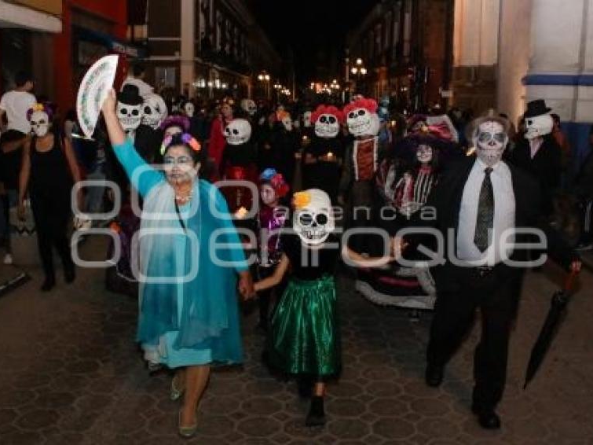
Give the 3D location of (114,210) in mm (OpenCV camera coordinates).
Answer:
(-2517, -168, 10488)

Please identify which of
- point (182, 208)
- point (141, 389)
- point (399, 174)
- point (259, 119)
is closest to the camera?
point (182, 208)

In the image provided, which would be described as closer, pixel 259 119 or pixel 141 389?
pixel 141 389

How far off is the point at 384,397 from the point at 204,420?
53.1 inches

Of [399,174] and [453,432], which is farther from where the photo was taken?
[399,174]

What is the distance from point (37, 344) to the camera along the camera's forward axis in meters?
6.61

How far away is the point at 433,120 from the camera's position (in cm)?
935

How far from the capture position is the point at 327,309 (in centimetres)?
513

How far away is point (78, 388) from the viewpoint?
567 centimetres

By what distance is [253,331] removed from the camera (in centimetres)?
716

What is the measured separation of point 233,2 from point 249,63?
17.7 m

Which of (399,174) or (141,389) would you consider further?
(399,174)

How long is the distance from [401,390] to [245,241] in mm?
2546

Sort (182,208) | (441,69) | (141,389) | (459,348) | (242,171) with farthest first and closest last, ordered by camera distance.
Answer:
1. (441,69)
2. (242,171)
3. (459,348)
4. (141,389)
5. (182,208)

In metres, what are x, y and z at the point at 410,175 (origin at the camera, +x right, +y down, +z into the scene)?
(1.17, -0.48, 7.79)

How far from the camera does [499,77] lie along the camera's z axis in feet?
71.9

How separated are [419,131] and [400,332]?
7.80 ft

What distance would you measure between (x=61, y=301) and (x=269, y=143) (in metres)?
6.34

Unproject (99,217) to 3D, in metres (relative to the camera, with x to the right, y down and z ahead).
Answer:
(-2.92, -0.08, 11.23)

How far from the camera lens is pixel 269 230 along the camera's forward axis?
22.3 ft

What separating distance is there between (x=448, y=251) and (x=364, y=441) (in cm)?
140

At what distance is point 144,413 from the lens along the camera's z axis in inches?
208

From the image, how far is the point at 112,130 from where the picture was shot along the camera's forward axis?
15.4ft
